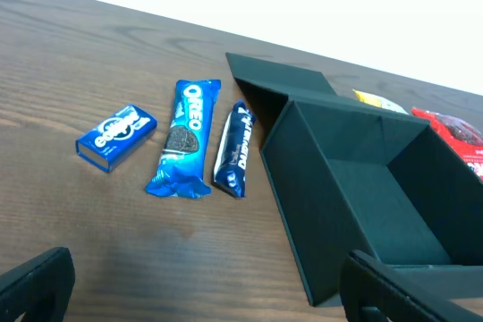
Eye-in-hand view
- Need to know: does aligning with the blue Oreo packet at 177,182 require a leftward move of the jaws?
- Yes
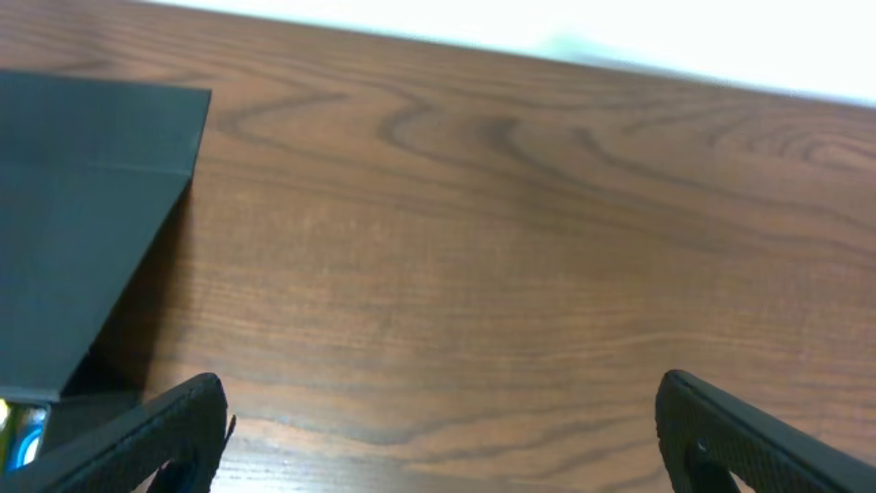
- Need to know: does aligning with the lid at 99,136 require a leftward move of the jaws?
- Yes
